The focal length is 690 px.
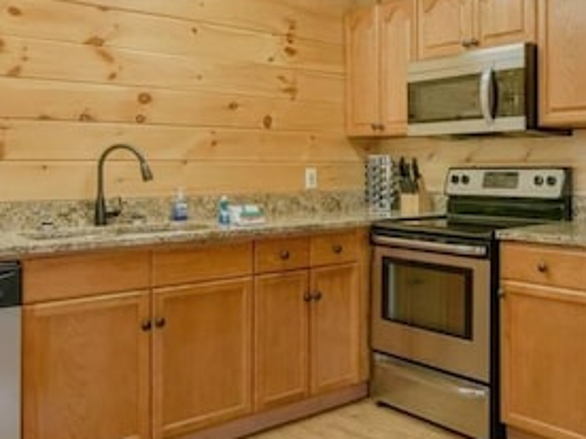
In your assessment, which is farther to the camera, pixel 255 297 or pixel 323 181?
pixel 323 181

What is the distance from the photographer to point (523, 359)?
2.79 metres

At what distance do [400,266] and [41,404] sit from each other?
5.18 ft

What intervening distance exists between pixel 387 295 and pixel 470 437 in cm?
75

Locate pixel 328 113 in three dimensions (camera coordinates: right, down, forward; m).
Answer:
(0.21, -0.62, 4.03)

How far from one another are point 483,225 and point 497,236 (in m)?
0.36

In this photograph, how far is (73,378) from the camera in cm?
267

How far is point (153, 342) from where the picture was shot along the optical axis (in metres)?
2.84

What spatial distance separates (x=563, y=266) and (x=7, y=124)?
2.34 m

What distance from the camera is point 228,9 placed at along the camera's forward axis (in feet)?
11.8

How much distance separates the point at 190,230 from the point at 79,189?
25.0 inches

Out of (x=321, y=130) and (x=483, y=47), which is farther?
(x=321, y=130)

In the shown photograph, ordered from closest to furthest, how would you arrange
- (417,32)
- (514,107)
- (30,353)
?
1. (30,353)
2. (514,107)
3. (417,32)

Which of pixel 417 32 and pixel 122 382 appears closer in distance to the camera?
pixel 122 382

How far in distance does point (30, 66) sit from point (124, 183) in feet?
2.12

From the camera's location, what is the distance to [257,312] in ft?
10.2

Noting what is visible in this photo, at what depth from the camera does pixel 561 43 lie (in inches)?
113

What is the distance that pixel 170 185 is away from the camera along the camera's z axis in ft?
11.4

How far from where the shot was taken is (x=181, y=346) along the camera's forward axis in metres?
2.91

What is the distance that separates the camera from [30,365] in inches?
102

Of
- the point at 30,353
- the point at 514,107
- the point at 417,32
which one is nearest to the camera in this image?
the point at 30,353

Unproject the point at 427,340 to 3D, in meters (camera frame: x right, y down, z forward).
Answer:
(0.62, 0.55, 3.15)

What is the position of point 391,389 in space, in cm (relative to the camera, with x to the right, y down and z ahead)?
(49, 81, 337)
